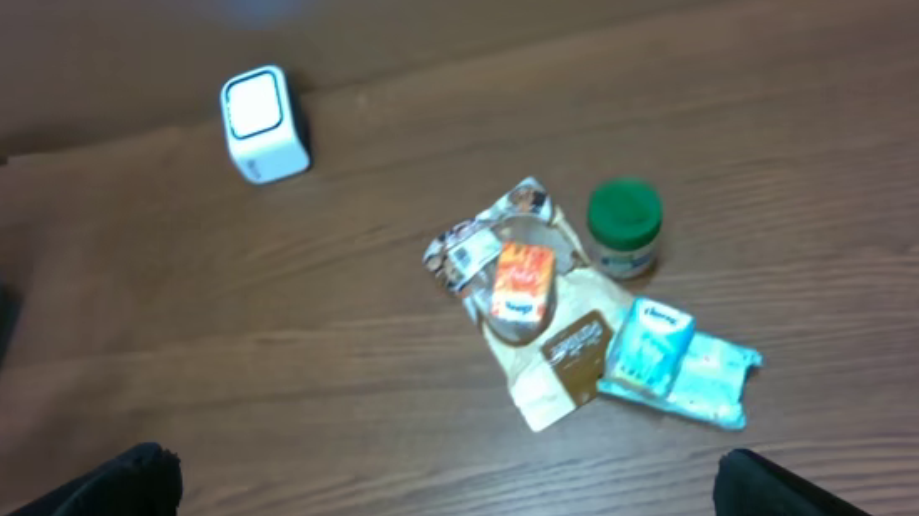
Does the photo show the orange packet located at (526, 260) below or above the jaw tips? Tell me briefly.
In the photo, the orange packet located at (526, 260) is above the jaw tips.
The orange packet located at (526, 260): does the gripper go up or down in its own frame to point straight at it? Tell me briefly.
It's down in the gripper's frame.
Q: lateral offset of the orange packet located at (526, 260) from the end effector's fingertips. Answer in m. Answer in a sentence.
Laterally, the orange packet located at (526, 260) lies away from the gripper tips by 0.062 m to the right.
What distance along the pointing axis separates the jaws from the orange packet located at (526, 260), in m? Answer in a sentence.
Along the tool axis, the orange packet located at (526, 260) sits beyond the tool tip by 0.399 m.
